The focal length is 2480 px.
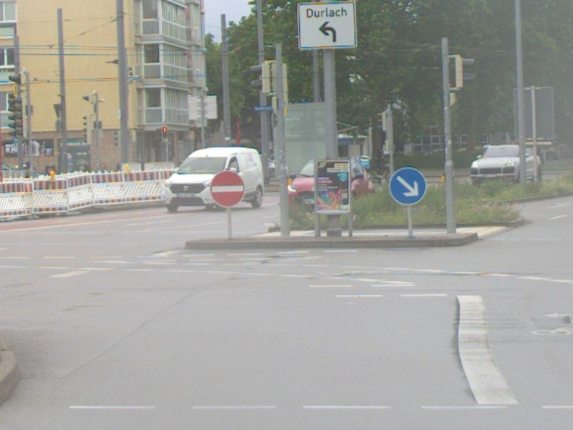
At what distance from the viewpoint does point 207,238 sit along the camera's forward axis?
1577 inches

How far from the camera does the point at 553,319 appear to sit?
22.7 m

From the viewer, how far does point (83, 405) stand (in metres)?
15.3

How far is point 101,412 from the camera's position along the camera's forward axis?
14786 mm

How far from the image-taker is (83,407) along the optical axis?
15.3 meters
